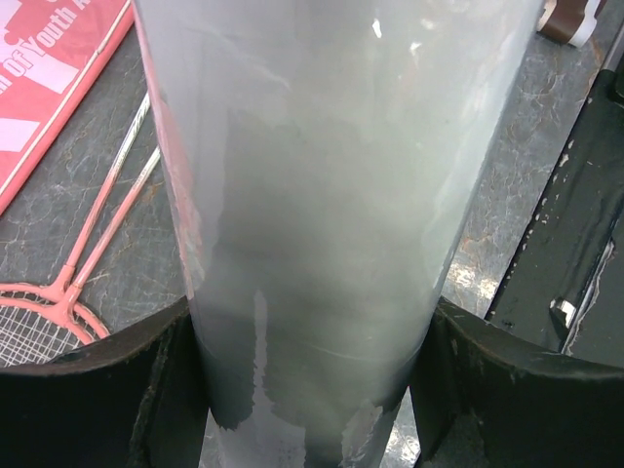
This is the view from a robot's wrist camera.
What's the distance from my viewpoint to the tube at (322, 195) in m? 0.063
What's the distance from my viewpoint to point (507, 418) in m? 0.068
What's the distance from my viewpoint to point (226, 249) in m? 0.072
What's the distance from my viewpoint to point (254, 427) in m? 0.101
What's the distance from my viewpoint to point (588, 324) in m? 0.306
What's the distance from my viewpoint to point (70, 179) in m? 0.329
What is the depth value of point (434, 129) in m? 0.060
